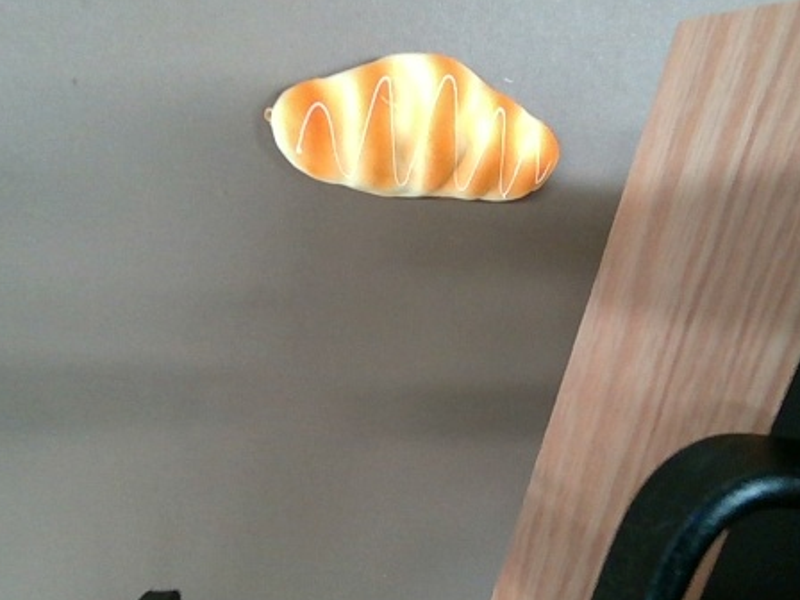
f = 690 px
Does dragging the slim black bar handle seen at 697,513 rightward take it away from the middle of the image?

yes

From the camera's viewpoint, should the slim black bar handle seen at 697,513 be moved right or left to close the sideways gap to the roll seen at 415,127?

left

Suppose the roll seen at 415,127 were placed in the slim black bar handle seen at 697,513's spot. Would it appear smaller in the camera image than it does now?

no

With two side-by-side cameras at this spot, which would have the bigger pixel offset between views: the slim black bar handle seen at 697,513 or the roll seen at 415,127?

the slim black bar handle

